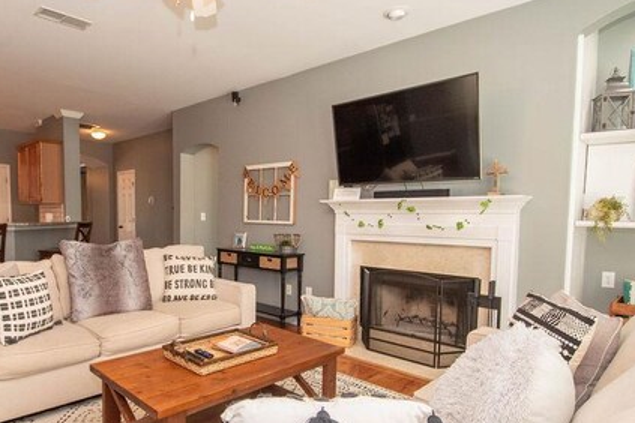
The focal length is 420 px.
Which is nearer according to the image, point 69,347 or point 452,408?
point 452,408

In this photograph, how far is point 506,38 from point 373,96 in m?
0.97

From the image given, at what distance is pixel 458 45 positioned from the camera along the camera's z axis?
3.45m

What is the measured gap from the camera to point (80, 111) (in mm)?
5544

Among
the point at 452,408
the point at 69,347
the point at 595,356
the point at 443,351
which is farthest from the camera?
the point at 443,351

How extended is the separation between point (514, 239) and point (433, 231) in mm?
576

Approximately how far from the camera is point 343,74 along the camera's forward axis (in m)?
4.06

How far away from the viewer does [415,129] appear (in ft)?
11.2

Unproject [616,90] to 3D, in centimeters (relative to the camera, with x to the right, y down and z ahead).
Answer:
(180, -73, 295)

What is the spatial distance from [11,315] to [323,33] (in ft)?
9.71

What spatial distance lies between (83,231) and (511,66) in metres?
5.03

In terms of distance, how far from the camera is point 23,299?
2216mm

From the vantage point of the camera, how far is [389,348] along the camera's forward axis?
3.64m

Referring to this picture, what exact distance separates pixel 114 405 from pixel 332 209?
266 centimetres

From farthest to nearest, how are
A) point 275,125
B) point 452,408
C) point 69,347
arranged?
1. point 275,125
2. point 69,347
3. point 452,408

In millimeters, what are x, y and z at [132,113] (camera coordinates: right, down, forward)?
(-2629, -1388, 5757)

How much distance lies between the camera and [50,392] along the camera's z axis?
7.07ft

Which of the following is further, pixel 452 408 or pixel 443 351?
pixel 443 351

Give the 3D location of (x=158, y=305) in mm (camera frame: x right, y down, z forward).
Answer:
(-1241, 729, 3110)

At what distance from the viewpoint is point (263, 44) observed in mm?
3616

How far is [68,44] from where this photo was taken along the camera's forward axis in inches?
133

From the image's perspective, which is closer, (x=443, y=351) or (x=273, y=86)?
(x=443, y=351)

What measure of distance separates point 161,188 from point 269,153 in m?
3.25
